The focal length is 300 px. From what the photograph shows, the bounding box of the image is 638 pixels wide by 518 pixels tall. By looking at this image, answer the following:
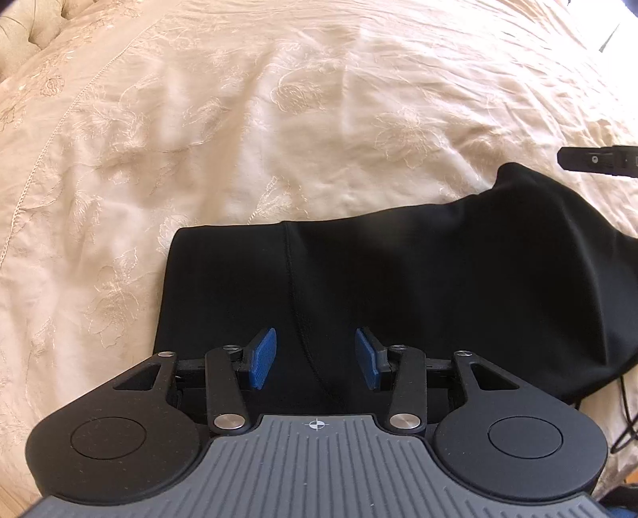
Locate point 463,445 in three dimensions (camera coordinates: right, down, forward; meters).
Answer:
(0.032, 0.039, 0.050)

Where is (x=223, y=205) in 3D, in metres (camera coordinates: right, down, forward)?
(-0.077, -0.049, 0.232)

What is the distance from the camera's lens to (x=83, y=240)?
0.208 meters

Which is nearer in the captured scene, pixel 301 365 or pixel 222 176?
pixel 301 365

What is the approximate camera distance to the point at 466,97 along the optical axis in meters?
0.278

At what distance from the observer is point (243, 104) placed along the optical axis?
0.266 meters

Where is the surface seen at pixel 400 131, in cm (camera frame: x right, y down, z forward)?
(7.9, -12.6, 25.1)

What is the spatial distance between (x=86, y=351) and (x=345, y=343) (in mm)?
195

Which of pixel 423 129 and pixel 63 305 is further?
pixel 423 129

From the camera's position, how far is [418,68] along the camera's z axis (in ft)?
0.969

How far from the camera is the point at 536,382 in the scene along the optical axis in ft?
0.529

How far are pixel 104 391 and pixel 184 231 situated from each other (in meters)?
0.154

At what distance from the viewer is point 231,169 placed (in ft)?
0.794

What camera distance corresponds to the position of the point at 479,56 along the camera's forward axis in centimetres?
33.2

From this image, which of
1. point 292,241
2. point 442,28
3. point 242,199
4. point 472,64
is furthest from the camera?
point 442,28

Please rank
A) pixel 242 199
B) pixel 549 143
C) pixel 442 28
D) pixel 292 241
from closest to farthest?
pixel 292 241
pixel 242 199
pixel 549 143
pixel 442 28

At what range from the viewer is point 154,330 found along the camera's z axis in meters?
0.181

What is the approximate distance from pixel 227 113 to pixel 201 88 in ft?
0.226

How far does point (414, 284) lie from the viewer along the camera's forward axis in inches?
7.52

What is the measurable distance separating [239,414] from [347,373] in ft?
0.394

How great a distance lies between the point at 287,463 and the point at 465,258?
194mm

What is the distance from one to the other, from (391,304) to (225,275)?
0.110m
